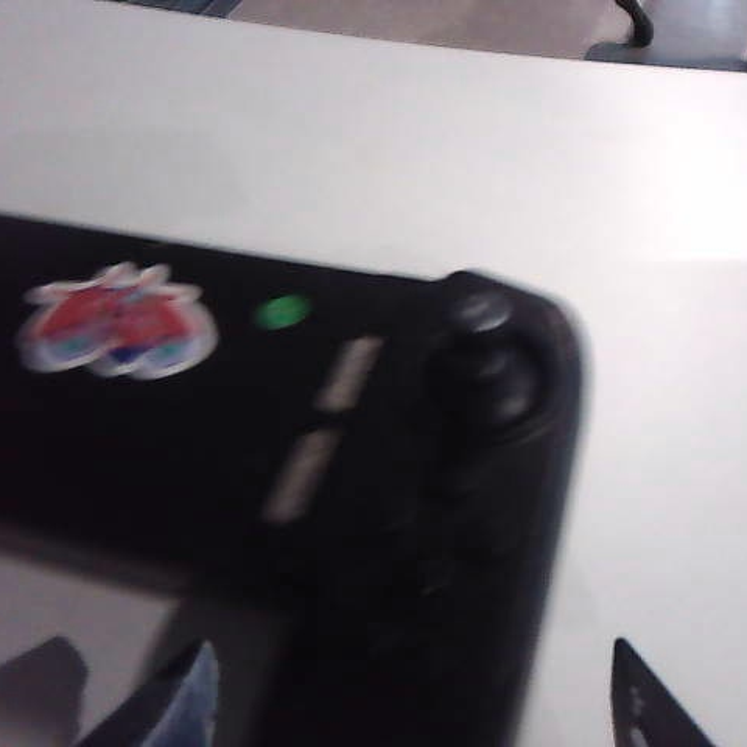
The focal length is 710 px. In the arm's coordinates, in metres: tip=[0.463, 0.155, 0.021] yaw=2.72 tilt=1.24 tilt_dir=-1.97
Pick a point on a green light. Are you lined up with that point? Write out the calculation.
Green light: pixel (282, 312)
Spot straight below the gripper: (426, 688)
Offset right in the image ≈ -0.040 m
Offset up in the image ≈ 0.085 m
Image right, in the arm's axes = (cos(yaw), sin(yaw)) = (cos(2.72), sin(2.72)) = (-0.912, 0.409)
Image up, in the arm's axes = (-sin(yaw), cos(yaw)) = (-0.409, -0.912)
Move = offset right * image right + offset up * image up = -0.040 * (-0.912, 0.409) + 0.085 * (-0.409, -0.912) = (0.002, -0.094) m
Target = tip + move = (0.463, 0.155) + (0.002, -0.094) = (0.465, 0.061) m
Length of the move = sqrt(0.002^2 + (-0.094)^2) = 0.094 m
Lined up (within 0.02 m)? 0.094 >= 0.02, so no
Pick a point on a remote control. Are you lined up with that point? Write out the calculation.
Remote control: pixel (330, 447)
Spot straight below the gripper: (426, 688)
Offset right in the image ≈ -0.024 m
Offset up in the image ≈ 0.048 m
Image right, in the arm's axes = (cos(yaw), sin(yaw)) = (cos(2.72), sin(2.72)) = (-0.912, 0.409)
Image up, in the arm's axes = (-sin(yaw), cos(yaw)) = (-0.409, -0.912)
Move = offset right * image right + offset up * image up = -0.024 * (-0.912, 0.409) + 0.048 * (-0.409, -0.912) = (0.002, -0.054) m
Target = tip + move = (0.463, 0.155) + (0.002, -0.054) = (0.465, 0.101) m
Length of the move = sqrt(0.002^2 + (-0.054)^2) = 0.054 m
Lined up (within 0.02 m)? 0.054 >= 0.02, so no
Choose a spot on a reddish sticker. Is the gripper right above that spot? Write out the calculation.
Reddish sticker: pixel (115, 322)
Spot straight below the gripper: (426, 688)
Offset right in the image ≈ -0.080 m
Offset up in the image ≈ 0.083 m
Image right, in the arm's axes = (cos(yaw), sin(yaw)) = (cos(2.72), sin(2.72)) = (-0.912, 0.409)
Image up, in the arm's axes = (-sin(yaw), cos(yaw)) = (-0.409, -0.912)
Move = offset right * image right + offset up * image up = -0.080 * (-0.912, 0.409) + 0.083 * (-0.409, -0.912) = (0.039, -0.108) m
Target = tip + move = (0.463, 0.155) + (0.039, -0.108) = (0.502, 0.047) m
Length of the move = sqrt(0.039^2 + (-0.108)^2) = 0.115 m
Lined up (within 0.02 m)? 0.115 >= 0.02, so no
